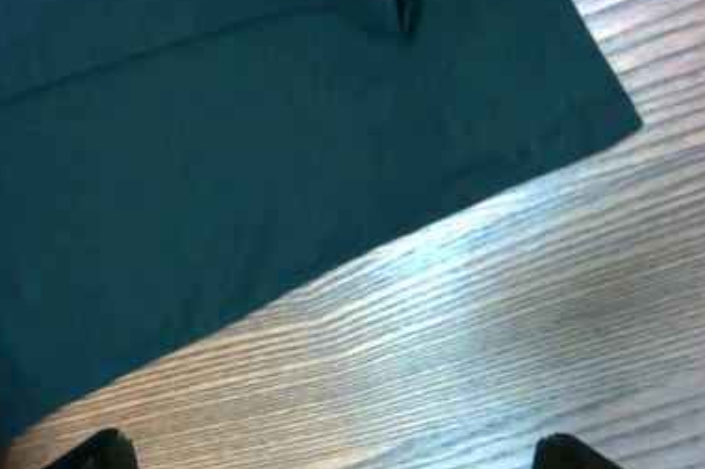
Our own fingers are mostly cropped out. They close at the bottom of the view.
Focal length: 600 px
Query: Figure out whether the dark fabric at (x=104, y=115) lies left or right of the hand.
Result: Left.
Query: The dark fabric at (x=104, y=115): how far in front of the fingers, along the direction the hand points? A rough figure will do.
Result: About 26 cm.
